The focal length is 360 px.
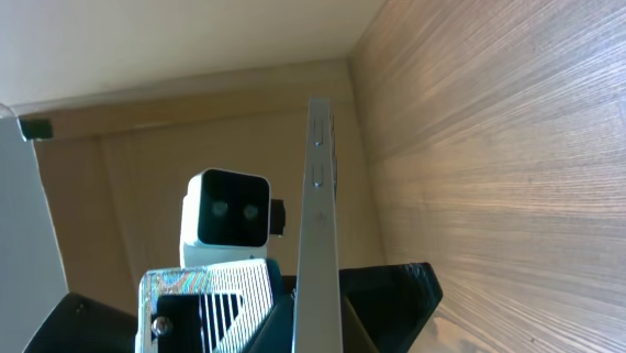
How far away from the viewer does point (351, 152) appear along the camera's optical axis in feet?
2.925

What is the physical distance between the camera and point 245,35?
26.78 inches

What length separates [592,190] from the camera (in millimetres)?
328

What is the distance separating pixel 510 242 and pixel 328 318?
45.5cm

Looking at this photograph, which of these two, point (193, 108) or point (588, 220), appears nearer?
point (588, 220)

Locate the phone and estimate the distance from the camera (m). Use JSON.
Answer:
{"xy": [319, 203], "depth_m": 0.095}

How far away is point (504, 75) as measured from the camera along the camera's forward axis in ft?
1.336

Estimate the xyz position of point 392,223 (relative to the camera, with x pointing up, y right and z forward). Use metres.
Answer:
(-0.107, 0.180, 0.803)

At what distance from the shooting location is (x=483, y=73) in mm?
440

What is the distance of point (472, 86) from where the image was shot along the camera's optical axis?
0.465 m

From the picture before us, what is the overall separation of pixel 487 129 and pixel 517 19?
132 millimetres

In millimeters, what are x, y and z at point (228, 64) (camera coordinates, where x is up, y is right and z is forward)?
(248, -186, 793)

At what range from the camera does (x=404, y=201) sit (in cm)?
72.6

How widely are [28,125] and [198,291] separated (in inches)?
37.83

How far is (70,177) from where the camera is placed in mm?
844

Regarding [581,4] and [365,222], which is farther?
[365,222]

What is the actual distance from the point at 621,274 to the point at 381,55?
0.531 m

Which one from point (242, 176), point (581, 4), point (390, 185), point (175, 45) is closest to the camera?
point (242, 176)
